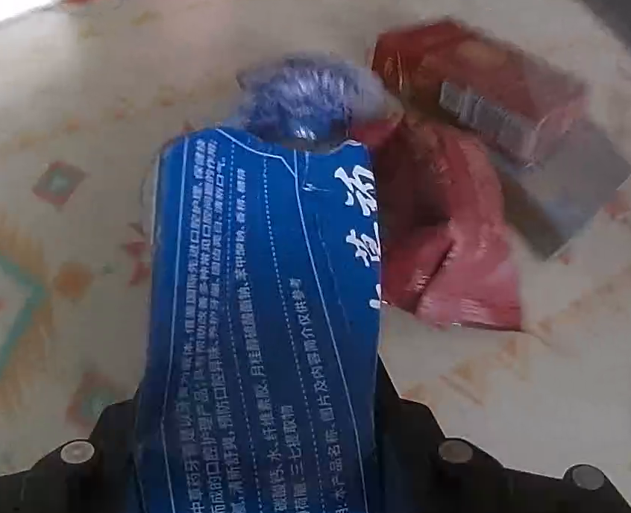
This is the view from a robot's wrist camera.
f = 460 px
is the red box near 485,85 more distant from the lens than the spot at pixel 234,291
Yes.
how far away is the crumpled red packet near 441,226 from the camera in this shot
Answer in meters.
0.131 m.
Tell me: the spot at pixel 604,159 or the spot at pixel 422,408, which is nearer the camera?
The spot at pixel 422,408.
